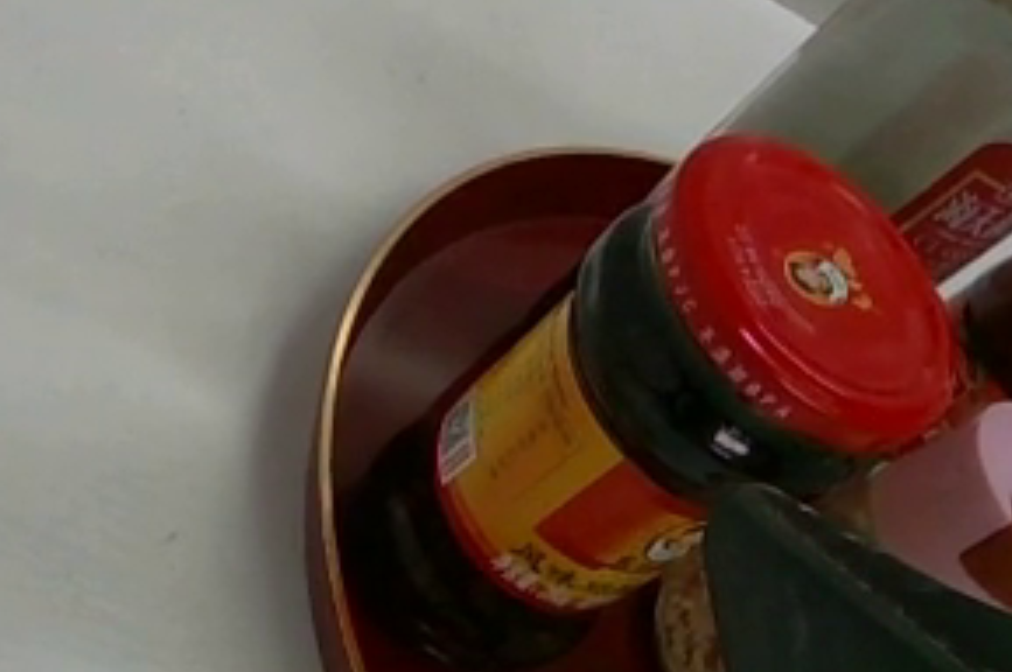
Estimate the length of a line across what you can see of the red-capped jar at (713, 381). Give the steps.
Real size ≈ 13.8 cm
Edge pixels: (429, 651), (884, 220)
Size in the image = √((884 - 429)² + (651 - 220)²) = 627 px
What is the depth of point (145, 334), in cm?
34.5
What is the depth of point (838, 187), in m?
0.27
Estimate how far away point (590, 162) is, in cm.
42.9
